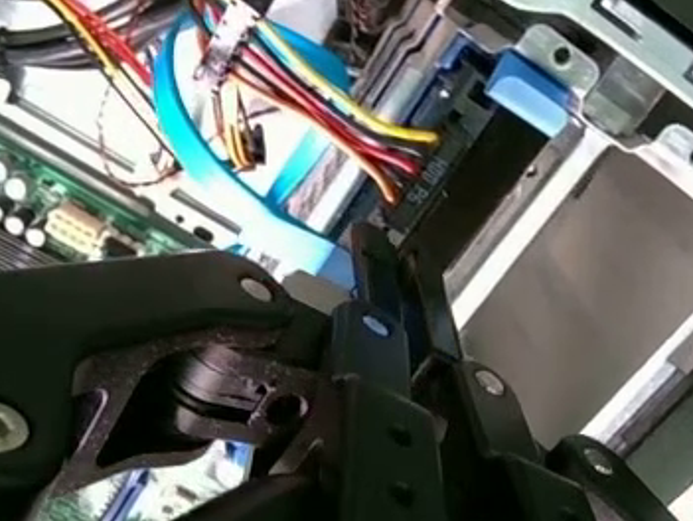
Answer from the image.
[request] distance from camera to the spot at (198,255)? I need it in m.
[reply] 0.114 m, roughly.
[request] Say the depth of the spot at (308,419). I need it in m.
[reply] 0.104 m from the camera.
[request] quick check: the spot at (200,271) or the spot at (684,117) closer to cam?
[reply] The closer one is the spot at (200,271).
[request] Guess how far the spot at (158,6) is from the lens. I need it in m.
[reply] The spot at (158,6) sits about 0.244 m away.
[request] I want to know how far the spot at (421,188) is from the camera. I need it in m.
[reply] About 0.162 m from the camera.
